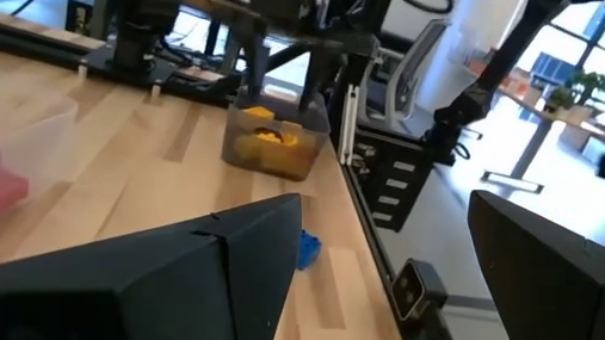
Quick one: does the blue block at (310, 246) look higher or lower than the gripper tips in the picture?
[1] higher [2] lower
2

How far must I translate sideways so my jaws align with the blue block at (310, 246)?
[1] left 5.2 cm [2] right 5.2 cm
1

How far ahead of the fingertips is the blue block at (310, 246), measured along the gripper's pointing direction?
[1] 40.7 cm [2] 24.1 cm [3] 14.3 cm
2

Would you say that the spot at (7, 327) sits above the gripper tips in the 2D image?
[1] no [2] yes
1

